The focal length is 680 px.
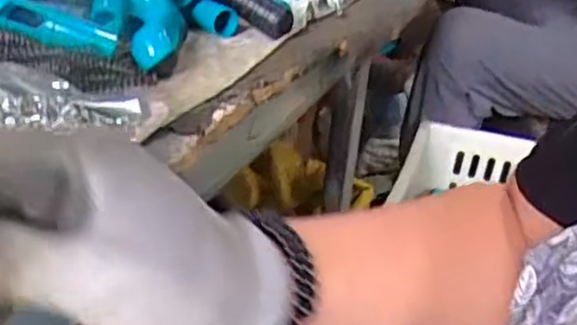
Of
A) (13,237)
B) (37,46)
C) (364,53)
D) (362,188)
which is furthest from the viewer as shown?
(362,188)

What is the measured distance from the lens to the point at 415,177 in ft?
4.015

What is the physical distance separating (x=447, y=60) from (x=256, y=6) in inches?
23.52

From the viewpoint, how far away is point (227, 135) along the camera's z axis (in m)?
0.535

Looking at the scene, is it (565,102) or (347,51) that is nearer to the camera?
(347,51)

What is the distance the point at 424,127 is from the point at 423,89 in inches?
2.71

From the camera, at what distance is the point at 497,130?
1.254 m

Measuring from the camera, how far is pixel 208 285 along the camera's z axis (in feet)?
0.801

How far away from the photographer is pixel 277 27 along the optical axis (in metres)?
0.699

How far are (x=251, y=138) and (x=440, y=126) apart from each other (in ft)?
2.289

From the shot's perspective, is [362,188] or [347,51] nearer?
[347,51]

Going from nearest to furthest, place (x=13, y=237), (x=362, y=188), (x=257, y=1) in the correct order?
(x=13, y=237), (x=257, y=1), (x=362, y=188)

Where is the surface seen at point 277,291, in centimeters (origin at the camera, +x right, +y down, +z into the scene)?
(-0.4, 5.1, 26.6)

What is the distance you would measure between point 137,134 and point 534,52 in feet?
3.220

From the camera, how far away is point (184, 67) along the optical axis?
61.4 centimetres

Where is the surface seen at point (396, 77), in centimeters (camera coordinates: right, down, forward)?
(26.3, -20.9, 172.3)

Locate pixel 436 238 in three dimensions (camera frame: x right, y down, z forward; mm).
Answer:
(72, 37, 338)

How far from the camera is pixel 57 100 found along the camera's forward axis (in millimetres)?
473

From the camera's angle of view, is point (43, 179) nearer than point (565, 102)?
Yes

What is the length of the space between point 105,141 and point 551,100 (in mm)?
1135

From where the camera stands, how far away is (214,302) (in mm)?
246

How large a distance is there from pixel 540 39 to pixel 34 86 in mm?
991

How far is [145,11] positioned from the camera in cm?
63.3
